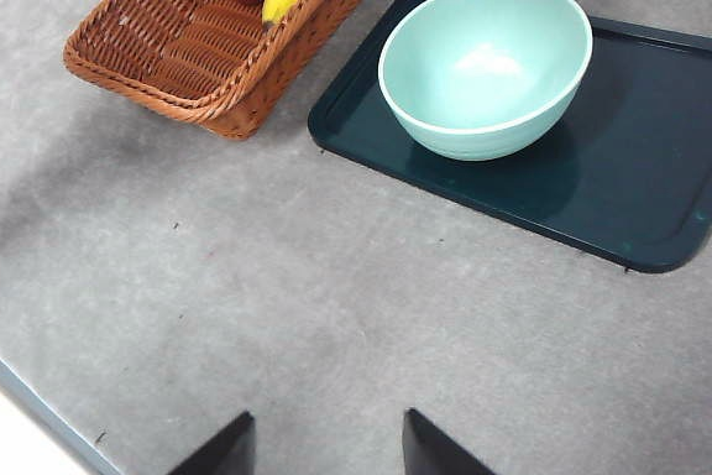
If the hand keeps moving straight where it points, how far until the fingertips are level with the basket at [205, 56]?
Approx. 419 mm

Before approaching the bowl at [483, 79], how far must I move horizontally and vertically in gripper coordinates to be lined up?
105 mm right, 71 mm up

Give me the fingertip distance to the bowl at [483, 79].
Approx. 324 mm

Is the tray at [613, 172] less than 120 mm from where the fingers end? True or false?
False

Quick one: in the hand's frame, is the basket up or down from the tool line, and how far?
90 mm up

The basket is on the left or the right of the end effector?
Left

